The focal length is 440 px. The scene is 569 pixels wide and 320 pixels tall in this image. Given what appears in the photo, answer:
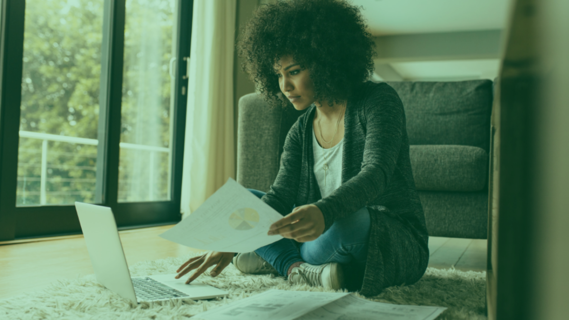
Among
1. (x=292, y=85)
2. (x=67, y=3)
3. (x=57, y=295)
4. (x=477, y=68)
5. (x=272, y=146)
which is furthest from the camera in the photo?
(x=477, y=68)

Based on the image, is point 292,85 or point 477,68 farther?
point 477,68

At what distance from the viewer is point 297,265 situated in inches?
41.9

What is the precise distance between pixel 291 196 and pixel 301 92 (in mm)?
277

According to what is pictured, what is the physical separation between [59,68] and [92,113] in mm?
699

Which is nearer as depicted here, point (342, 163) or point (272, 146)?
point (342, 163)

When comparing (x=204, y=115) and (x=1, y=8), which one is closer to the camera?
(x=1, y=8)

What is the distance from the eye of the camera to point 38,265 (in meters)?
1.35

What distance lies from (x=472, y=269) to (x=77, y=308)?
45.0 inches

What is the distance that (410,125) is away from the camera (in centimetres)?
215

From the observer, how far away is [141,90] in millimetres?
2979

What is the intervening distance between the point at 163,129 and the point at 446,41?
4.31m

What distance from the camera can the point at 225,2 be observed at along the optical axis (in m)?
3.14

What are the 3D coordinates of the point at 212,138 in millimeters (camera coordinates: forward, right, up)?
(2963, -489, 145)

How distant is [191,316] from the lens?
0.76 metres

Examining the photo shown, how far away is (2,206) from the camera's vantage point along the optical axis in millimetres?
1854

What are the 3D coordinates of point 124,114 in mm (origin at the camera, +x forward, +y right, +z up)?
(3125, -1145, 323)

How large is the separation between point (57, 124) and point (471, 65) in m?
6.30

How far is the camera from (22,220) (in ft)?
6.43

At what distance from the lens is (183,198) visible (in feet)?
9.62

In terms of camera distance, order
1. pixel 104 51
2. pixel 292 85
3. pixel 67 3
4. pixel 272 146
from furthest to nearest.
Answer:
pixel 67 3, pixel 104 51, pixel 272 146, pixel 292 85

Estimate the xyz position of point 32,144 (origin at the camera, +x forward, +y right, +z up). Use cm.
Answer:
(588, -340, 21)

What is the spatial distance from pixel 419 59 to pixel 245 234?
5.97 m
